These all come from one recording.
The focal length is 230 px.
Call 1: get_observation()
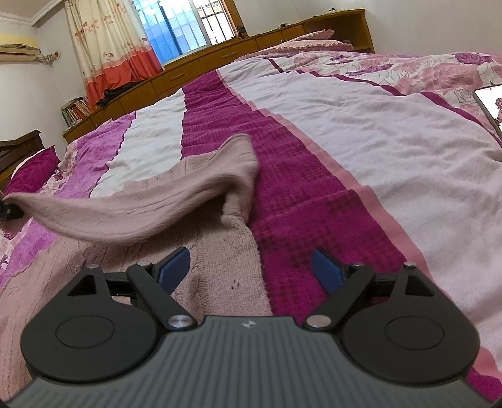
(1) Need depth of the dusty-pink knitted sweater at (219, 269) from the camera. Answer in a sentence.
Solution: That's 6.5 inches.
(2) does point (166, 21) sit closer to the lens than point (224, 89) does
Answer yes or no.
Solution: No
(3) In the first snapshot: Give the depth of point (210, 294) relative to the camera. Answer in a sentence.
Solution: Its depth is about 6.0 inches.
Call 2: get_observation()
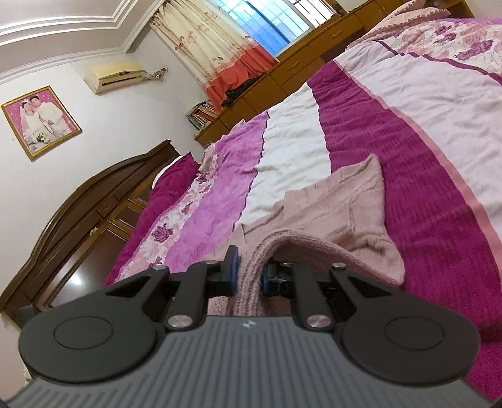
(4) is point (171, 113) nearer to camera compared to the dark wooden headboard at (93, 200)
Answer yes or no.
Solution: No
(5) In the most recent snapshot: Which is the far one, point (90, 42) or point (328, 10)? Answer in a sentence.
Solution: Point (328, 10) is farther.
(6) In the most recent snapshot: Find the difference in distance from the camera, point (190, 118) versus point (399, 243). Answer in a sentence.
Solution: It's 107.7 inches deeper.
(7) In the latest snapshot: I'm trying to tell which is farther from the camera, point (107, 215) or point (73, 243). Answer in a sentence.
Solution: Point (107, 215), it's more distant.
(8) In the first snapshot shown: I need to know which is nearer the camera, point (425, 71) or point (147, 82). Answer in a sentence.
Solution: Point (425, 71) sits closer.
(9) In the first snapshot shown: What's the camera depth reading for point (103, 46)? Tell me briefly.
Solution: Estimated at 73.1 inches.
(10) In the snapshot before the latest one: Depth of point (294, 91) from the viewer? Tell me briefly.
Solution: Somewhere near 19.7 inches.
